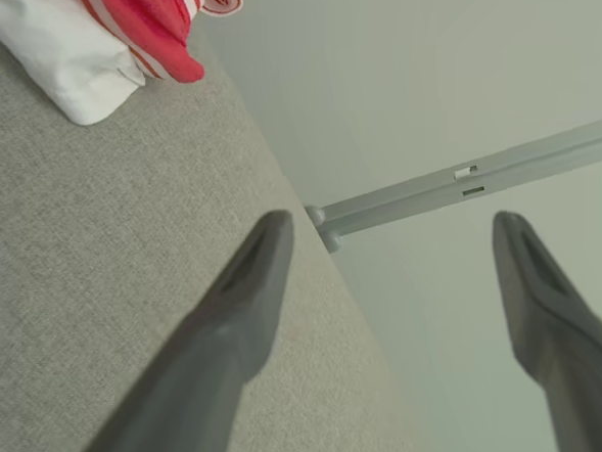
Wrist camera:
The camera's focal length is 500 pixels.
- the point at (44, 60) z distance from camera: 7.8 inches
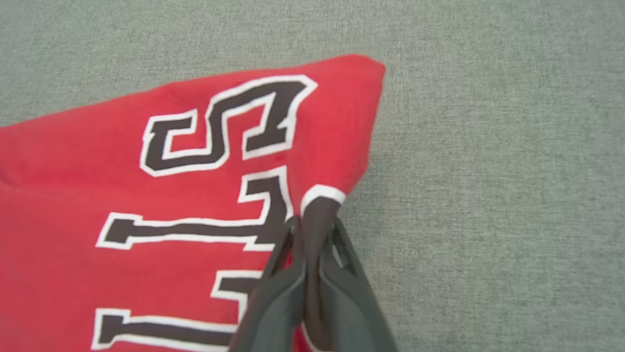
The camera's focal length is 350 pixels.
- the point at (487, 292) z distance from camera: 5.1 inches
